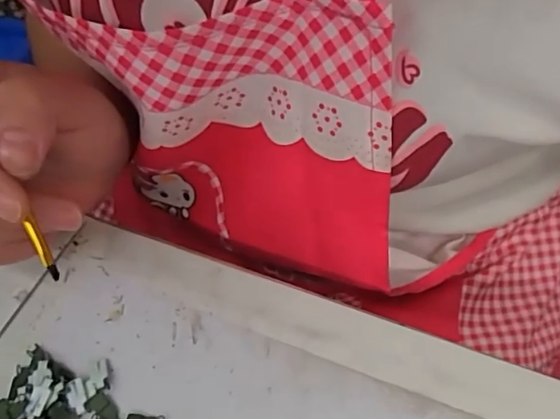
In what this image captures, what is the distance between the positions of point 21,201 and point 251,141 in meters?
0.097

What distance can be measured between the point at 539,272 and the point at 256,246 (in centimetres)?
21.4

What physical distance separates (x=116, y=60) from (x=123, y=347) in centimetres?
11.6

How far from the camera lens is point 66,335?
0.237 metres

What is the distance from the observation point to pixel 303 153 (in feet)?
0.765

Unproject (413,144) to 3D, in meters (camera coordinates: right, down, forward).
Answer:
(0.051, -0.024, 0.201)

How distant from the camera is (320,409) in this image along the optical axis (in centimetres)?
20.2

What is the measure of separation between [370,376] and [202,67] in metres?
0.136

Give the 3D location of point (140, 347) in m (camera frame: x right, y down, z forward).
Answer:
(-0.058, 0.059, 0.230)

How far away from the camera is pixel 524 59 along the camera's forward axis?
172 millimetres

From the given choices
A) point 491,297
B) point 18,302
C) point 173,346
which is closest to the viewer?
point 173,346

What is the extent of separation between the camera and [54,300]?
250 mm

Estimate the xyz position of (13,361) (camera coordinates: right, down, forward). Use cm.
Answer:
(-11.0, 6.4, 23.2)

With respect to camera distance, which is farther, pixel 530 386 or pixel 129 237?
pixel 129 237

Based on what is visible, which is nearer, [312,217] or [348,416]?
[348,416]

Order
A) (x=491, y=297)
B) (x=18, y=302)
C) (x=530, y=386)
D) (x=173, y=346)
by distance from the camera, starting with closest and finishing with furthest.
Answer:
(x=530, y=386) < (x=173, y=346) < (x=18, y=302) < (x=491, y=297)

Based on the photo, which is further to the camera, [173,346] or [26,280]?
[26,280]

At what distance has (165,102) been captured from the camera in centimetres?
22.2

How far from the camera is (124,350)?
23.0 cm

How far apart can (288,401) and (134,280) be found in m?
0.092

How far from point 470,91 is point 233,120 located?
0.108 metres

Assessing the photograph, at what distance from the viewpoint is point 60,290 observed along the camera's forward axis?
0.827 ft

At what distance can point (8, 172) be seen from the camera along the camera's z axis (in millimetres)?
194
